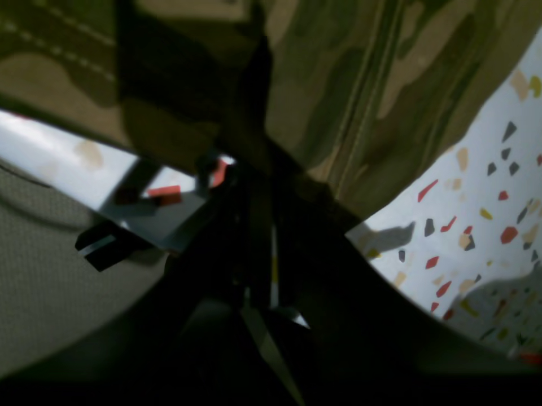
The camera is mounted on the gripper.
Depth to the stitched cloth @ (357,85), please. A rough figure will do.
around 4 inches
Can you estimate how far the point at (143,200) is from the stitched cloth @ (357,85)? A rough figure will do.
around 3 inches
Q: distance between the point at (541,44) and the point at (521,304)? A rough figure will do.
around 7 inches
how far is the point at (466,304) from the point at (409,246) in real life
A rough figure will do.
around 3 inches
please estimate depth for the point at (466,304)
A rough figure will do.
around 8 inches
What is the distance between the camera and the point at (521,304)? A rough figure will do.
around 9 inches
